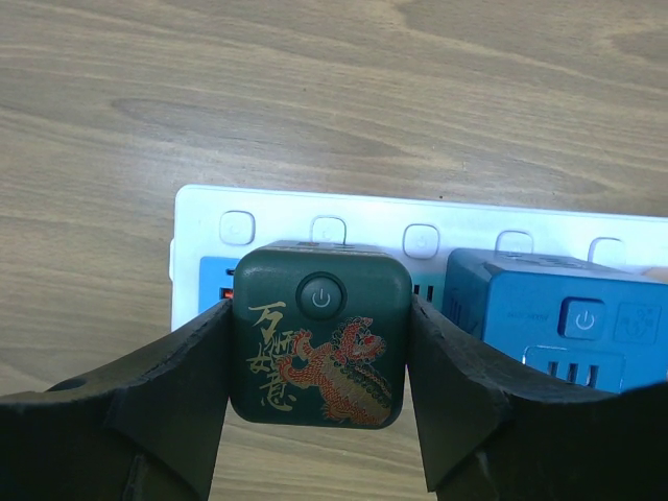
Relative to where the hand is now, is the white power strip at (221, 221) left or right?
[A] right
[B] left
B
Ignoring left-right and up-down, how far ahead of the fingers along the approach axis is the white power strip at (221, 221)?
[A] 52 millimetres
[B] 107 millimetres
A
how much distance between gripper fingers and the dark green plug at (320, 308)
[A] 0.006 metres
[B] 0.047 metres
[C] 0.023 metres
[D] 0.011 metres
C
